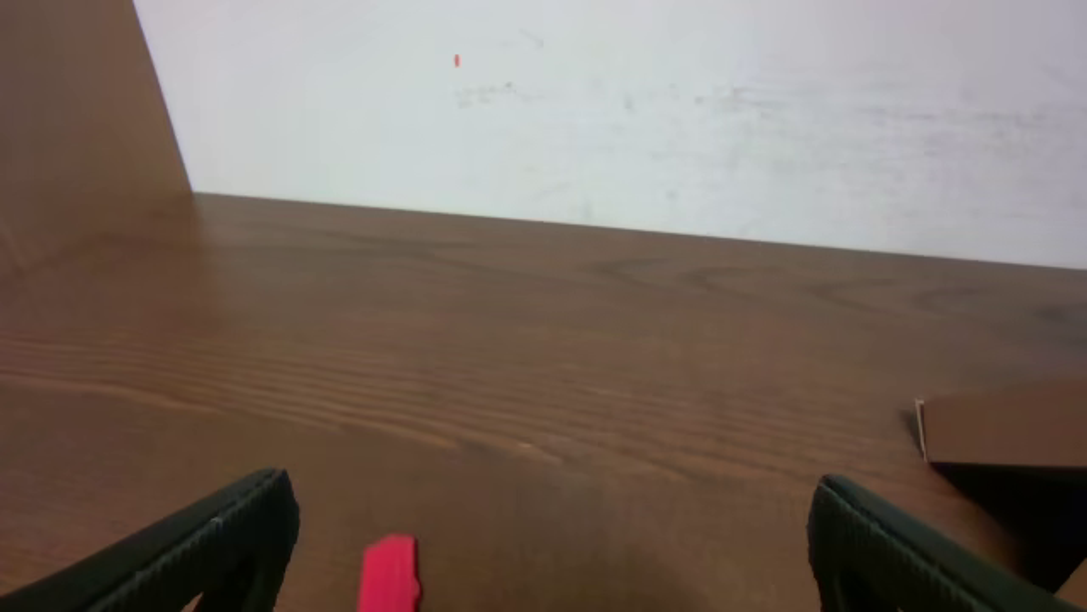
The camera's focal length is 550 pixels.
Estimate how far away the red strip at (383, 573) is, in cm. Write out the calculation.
Actual span ~ 2.5 cm
Endpoints: (362, 573), (415, 573)
Apparent span = 415 - 362 = 53 px
Distance from the camera = focal length * actual span / apparent span = 550 * 2.5 / 53 = 25.9 cm
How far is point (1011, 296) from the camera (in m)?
0.507
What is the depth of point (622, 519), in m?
0.292
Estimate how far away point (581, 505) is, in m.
0.299
